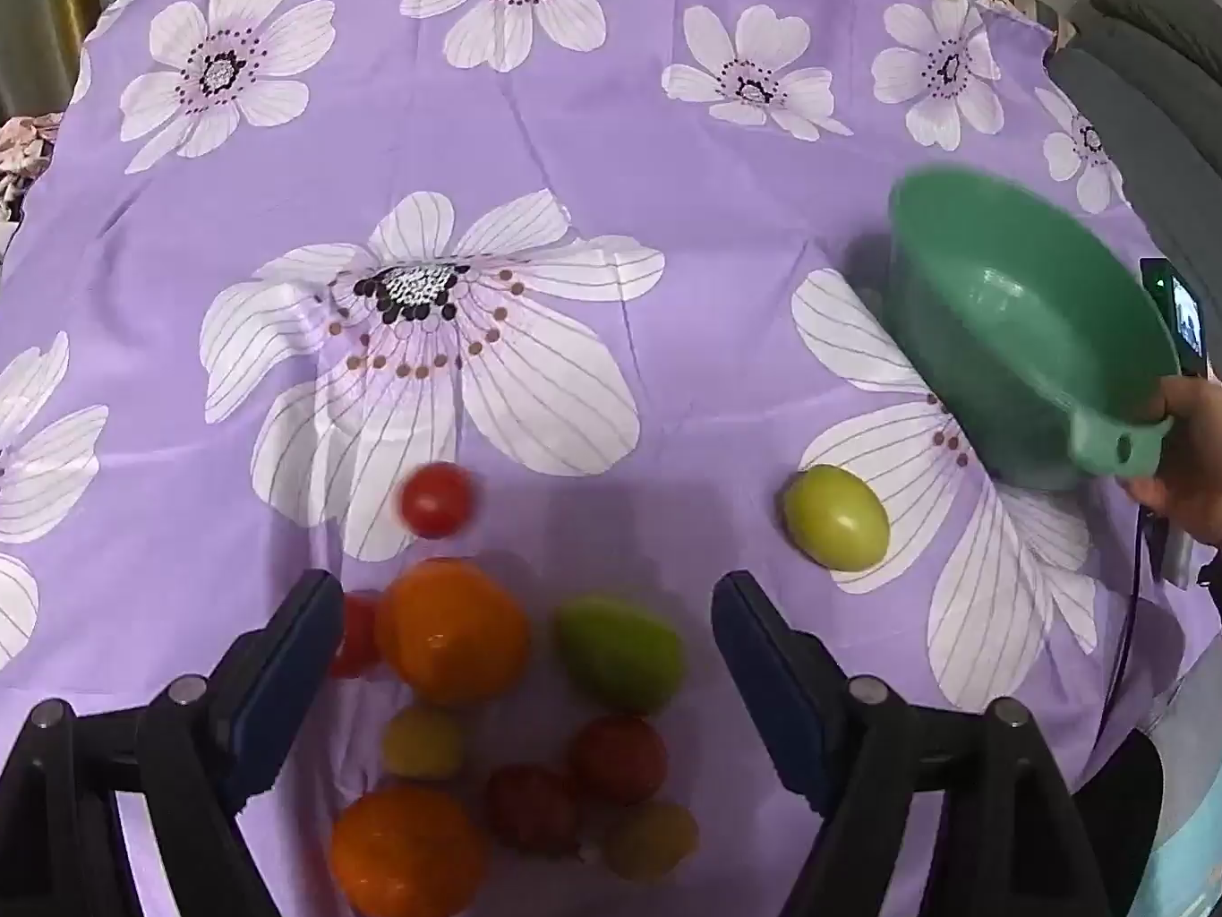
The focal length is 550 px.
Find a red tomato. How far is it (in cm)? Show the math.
Position in the image: (436, 500)
Edges: (395, 501), (478, 501)
Size in pixels = 478 − 395 = 83 px
True size ≈ 3.1 cm
Depth = focal length × true size ÷ size in pixels = 550 × 3.1 ÷ 83 = 20.5 cm
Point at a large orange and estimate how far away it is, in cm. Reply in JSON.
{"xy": [454, 629], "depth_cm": 13.8}
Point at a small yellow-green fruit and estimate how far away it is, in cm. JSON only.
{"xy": [423, 741], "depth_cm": 13.9}
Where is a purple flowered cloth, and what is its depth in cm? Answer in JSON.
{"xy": [622, 142], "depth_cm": 39.7}
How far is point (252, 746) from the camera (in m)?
0.065
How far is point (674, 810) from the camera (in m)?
0.130
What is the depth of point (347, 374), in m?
0.231
